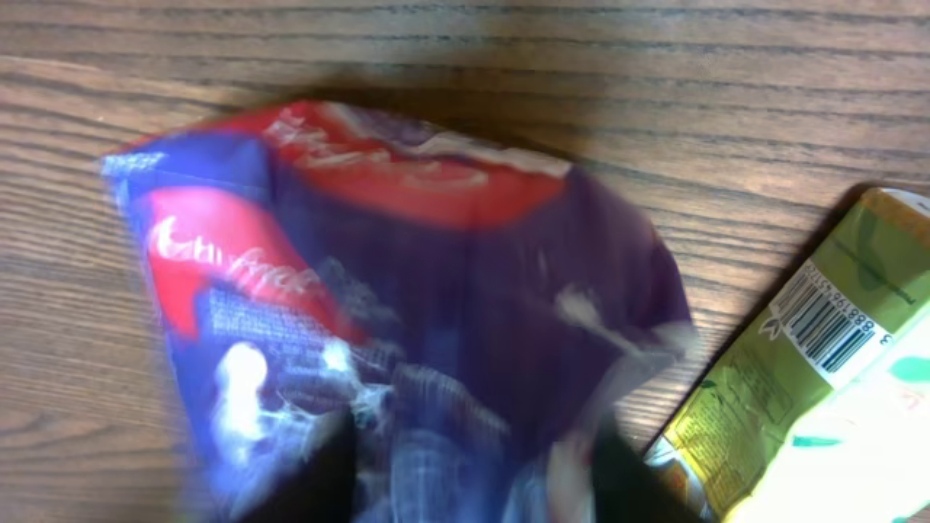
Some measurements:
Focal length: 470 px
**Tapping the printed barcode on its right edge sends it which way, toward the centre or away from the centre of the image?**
toward the centre

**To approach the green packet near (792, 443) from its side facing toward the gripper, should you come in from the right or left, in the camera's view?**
left

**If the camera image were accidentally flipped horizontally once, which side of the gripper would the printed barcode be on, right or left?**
left

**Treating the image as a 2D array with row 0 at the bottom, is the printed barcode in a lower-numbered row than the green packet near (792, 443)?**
no

